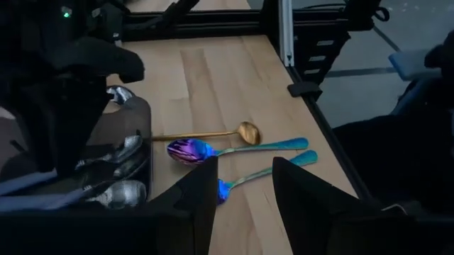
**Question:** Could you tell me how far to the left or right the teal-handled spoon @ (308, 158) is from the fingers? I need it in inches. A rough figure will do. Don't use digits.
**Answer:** Right by four inches.

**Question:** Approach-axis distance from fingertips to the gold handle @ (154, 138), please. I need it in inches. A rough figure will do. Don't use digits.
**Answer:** Eight inches.

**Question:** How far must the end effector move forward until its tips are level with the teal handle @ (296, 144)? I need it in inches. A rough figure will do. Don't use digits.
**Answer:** Nine inches.

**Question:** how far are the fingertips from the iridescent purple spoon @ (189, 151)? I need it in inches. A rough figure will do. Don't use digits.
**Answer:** Seven inches.

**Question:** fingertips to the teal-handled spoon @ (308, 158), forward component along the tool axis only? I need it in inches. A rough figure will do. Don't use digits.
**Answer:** Eight inches.

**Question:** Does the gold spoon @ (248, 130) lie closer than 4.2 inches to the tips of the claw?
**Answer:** Nope.

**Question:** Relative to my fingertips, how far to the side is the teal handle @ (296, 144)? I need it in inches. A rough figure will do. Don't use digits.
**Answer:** Right by four inches.

